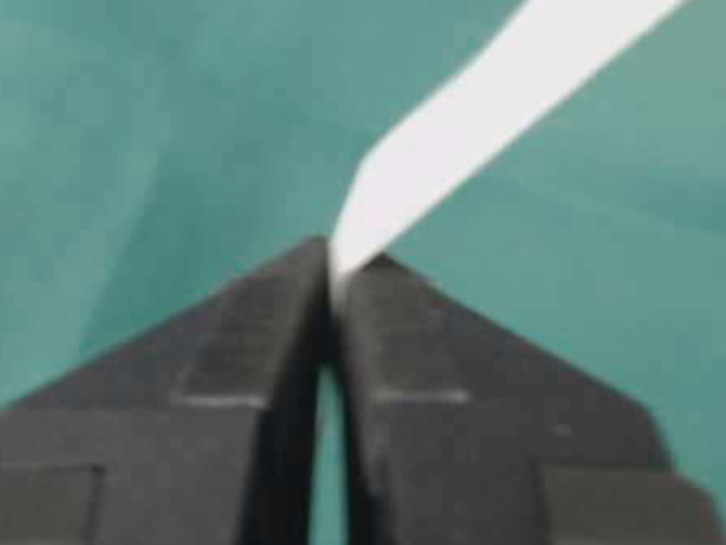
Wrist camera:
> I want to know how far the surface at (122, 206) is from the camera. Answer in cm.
Looks like 29.7 cm.
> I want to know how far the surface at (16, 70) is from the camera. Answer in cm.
Looks like 32.0 cm.
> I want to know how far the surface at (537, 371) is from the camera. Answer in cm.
Looks like 9.2 cm.
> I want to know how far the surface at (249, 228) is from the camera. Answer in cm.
Looks like 30.3 cm.
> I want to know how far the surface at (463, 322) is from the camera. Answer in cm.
Looks like 10.5 cm.
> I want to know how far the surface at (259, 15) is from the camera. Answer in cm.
Looks like 36.2 cm.
